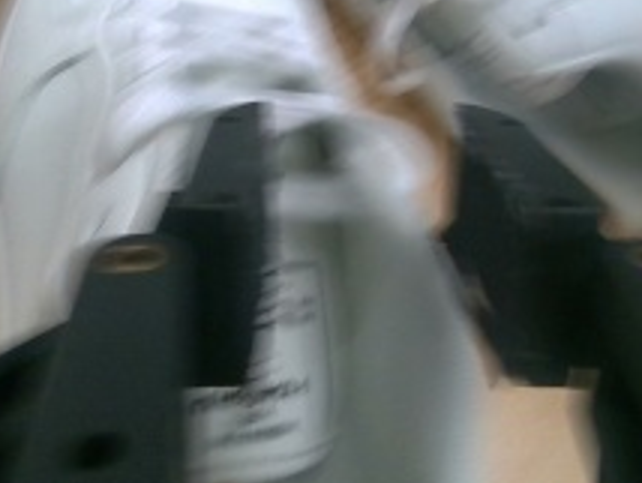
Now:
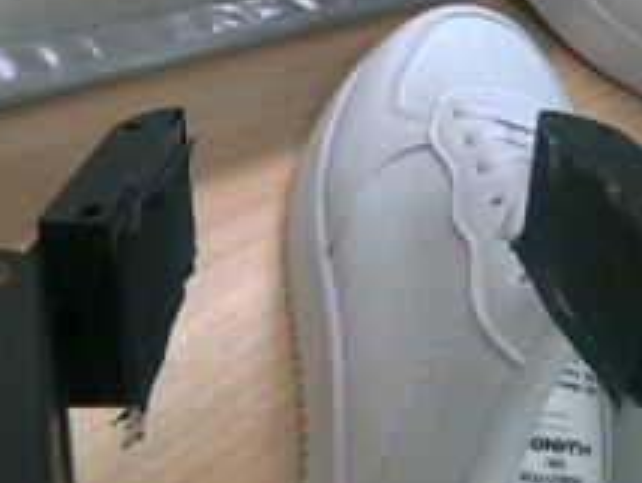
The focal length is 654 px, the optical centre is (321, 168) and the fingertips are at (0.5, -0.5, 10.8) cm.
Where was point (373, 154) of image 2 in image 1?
[29, 73]
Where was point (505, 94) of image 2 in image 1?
out of view
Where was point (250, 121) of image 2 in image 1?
out of view
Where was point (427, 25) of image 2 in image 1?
out of view
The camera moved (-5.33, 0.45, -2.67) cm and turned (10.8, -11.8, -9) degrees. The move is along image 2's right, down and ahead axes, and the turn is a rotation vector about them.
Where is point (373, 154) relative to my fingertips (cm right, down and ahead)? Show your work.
Same point in image 1: (29, 73)
Lens distortion: small
Corrected for the turn = (29, 73) rotated by (-10.8, 11.8, 9) degrees = (189, 168)
Disparity in x = 189 - 373 = -184 px
Pixels from centre = 189 - 321 = -132 px
Depth = (focal length * move right - pixels from centre * move ahead) / disparity = (654 * (-5.33) - (-132) * (-2.67)) / (-184) = (-3485.82 - 352.44) / (-184) = -3838.26 / (-184) = 20.9 cm
Right of the camera = (x - centre x) * depth / focal length = (373 - 321) * 20.9 / 654 = 1.7 cm
Down from the camera = (y - centre y) * depth / focal length = (154 - 168) * 20.9 / 654 = -0.4 cm
From the fingertips = (right, down, depth) - fingertips = (1.7, -0.4, 20.9) - (0.5, -0.5, 10.8) = (1.2, 0.1, 10.1) cm
Would closing now pinch that exact spot? no
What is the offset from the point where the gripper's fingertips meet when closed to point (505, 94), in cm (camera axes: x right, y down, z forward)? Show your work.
Same point in image 1: out of view, so can't triangulate
Estimated depth ≈ 22.3 cm
Right of the camera = (x - centre x) * depth / focal length = (505 - 321) * 22.3 / 654 = 6.3 cm
Down from the camera = (y - centre y) * depth / focal length = (94 - 168) * 22.3 / 654 = -2.5 cm
From the fingertips = (right, down, depth) - fingertips = (6.3, -2.5, 22.3) - (0.5, -0.5, 10.8) = (5.8, -2.0, 11.5) cm
Would closing now pinch that exact spot? no
